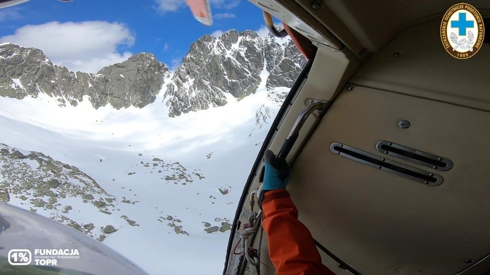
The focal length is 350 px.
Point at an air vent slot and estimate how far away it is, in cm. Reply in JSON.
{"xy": [386, 165], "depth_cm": 101.1}
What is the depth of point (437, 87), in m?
0.86
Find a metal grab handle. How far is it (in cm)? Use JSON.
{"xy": [299, 126], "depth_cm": 108.3}
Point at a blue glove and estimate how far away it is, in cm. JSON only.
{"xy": [275, 172], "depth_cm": 119.3}
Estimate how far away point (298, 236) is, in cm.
107.8
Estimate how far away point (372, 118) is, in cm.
97.9
